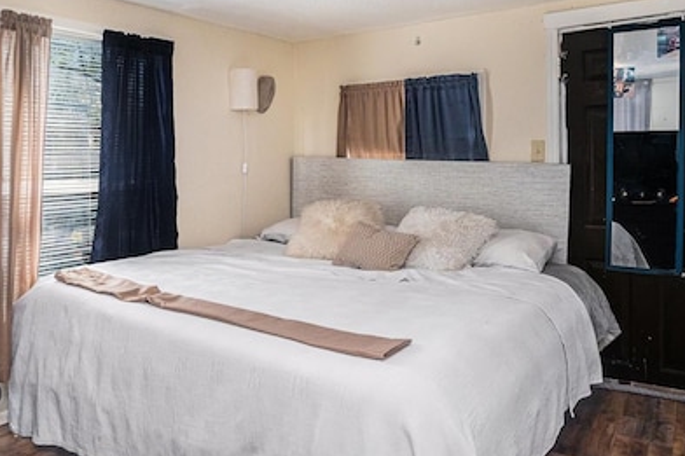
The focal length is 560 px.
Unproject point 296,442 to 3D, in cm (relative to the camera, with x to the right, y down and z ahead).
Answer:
(-15, 66, 181)

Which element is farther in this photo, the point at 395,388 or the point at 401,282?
the point at 401,282

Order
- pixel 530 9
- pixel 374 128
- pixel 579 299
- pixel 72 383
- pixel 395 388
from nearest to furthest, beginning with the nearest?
pixel 395 388 → pixel 72 383 → pixel 579 299 → pixel 530 9 → pixel 374 128

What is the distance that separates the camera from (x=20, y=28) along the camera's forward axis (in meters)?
2.74

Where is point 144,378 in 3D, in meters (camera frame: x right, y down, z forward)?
(-0.79, 0.59, 2.22)

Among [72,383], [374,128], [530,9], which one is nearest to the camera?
[72,383]

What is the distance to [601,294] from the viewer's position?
11.1ft

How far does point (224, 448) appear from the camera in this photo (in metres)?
1.99

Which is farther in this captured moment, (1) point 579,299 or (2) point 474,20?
(2) point 474,20

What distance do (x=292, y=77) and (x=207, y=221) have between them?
1535mm

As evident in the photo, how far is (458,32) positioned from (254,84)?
4.99ft

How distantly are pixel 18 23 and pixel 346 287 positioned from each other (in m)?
2.19

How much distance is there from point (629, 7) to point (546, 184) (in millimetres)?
1143

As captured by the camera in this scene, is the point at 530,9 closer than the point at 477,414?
No

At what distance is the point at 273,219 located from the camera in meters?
4.61

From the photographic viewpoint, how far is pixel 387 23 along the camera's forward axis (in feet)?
13.3

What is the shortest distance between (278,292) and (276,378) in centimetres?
80

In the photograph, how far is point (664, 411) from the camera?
3.28 m

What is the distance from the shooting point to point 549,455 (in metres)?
2.76

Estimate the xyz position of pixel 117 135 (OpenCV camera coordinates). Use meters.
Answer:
(-1.38, -0.57, 3.29)

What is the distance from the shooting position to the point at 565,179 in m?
3.57

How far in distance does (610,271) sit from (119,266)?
2908 millimetres

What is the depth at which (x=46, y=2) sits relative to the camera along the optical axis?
2.92 metres
